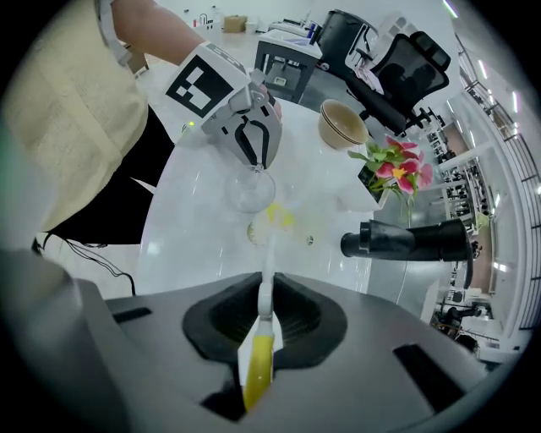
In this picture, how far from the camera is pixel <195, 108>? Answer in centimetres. Pixel <195, 108> has a depth from the camera of 9.9 cm.
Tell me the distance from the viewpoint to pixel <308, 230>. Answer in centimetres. Along the camera's viewing axis, pixel <308, 230> is 20.6 cm out.
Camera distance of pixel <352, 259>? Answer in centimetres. The depth at pixel <352, 259> is 20.0 cm.
